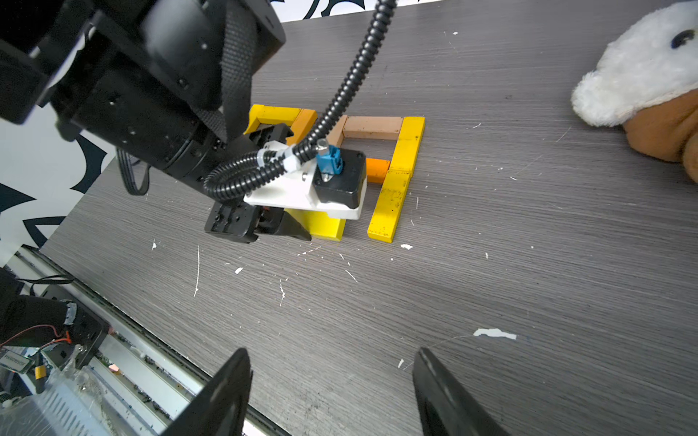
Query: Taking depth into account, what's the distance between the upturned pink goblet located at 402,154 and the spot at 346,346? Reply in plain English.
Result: I don't see an upturned pink goblet.
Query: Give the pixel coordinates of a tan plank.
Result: 372,127
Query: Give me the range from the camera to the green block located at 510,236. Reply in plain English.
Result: I don't see a green block.
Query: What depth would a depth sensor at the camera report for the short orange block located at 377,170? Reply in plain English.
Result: From the viewpoint of this photo, the short orange block located at 377,170 is 32.2 cm away.
